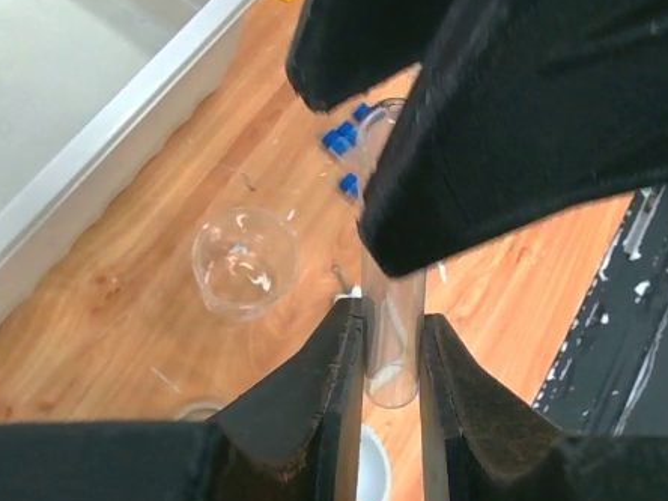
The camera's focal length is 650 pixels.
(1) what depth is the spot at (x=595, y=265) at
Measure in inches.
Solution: 19.0
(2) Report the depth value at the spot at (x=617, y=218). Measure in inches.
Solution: 19.6
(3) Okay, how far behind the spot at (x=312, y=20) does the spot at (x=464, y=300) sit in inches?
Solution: 13.5
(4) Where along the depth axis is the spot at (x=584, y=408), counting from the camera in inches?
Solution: 17.6
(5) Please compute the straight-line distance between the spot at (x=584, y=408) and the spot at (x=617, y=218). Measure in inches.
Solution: 6.1
